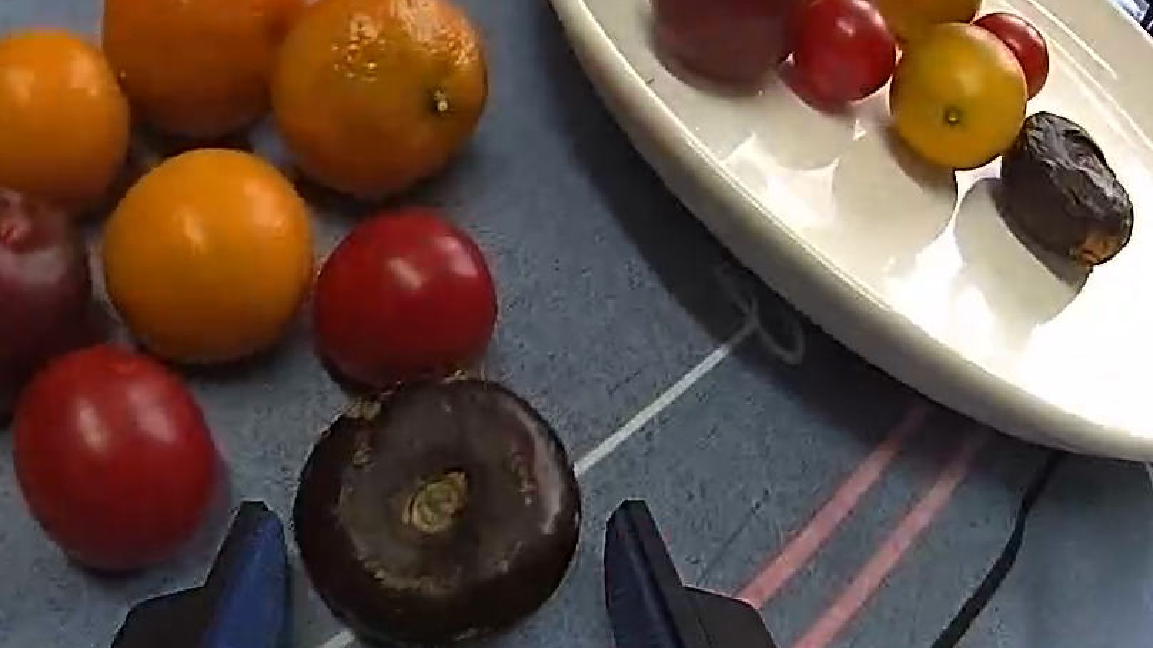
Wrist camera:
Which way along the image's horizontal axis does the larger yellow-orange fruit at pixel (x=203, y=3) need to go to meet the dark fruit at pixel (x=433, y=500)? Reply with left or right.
Right.

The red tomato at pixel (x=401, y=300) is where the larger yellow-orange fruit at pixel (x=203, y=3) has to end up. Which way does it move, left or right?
Right.

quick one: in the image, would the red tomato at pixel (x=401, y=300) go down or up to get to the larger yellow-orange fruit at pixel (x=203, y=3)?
Up.

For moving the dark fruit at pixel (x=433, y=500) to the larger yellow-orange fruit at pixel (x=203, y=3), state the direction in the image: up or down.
Up.

